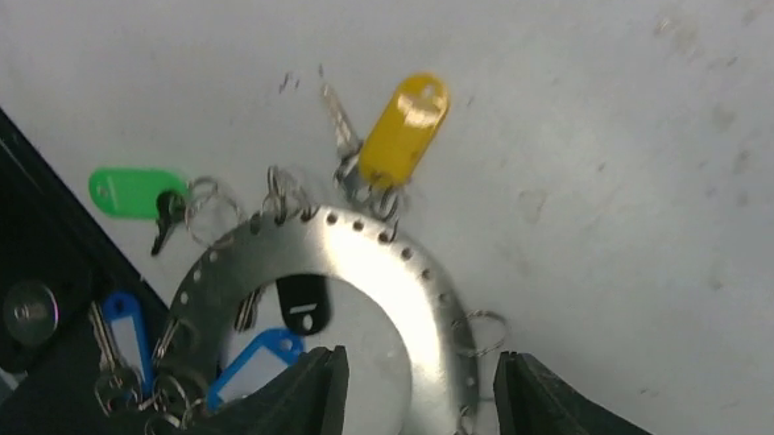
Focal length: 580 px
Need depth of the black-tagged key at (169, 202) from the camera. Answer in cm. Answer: 25.1 cm
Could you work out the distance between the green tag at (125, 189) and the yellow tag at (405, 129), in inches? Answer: 5.2 in
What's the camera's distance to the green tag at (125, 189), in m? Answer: 0.255 m
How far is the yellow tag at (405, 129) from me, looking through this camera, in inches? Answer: 8.8 in
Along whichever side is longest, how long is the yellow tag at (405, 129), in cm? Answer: 4.8 cm
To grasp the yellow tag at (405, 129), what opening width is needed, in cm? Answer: 2.1 cm
